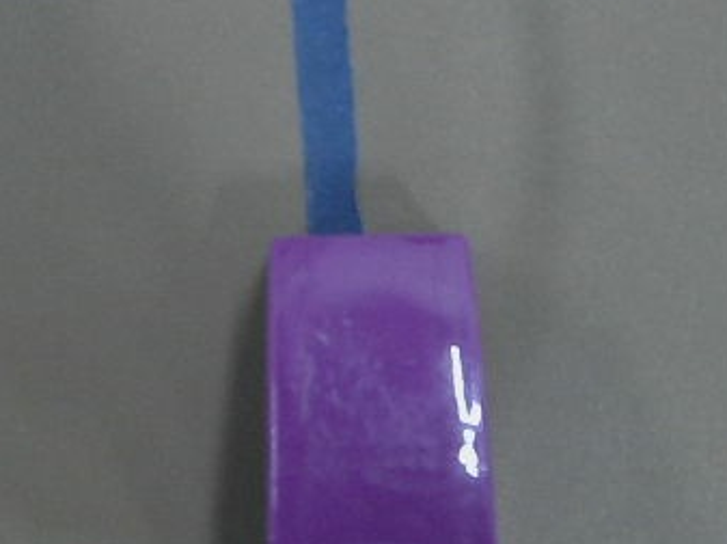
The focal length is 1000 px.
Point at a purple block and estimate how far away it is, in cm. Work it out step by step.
Pixel: (382, 501)
Edges: (272, 454), (486, 454)
Size in the image = 486 − 272 = 214 px
True size ≈ 3.0 cm
Distance from the camera = focal length × true size ÷ size in the image = 1000 × 3.0 ÷ 214 = 14.0 cm
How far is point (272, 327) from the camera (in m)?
0.145
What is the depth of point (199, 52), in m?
0.178
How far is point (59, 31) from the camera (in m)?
0.178
